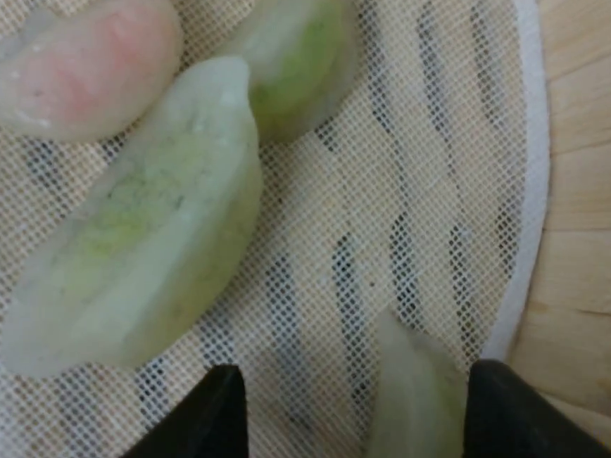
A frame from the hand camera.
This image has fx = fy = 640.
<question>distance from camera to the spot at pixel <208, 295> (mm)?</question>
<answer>120mm.</answer>
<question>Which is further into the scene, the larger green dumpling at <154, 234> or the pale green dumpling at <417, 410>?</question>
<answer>The pale green dumpling.</answer>
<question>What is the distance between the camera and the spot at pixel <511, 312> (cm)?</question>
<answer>14.9cm.</answer>
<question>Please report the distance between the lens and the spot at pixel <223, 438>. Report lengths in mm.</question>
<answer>94mm.</answer>
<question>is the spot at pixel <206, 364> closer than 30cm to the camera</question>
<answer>Yes.</answer>
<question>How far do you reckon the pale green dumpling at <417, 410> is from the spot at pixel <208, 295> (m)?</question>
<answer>0.051m.</answer>
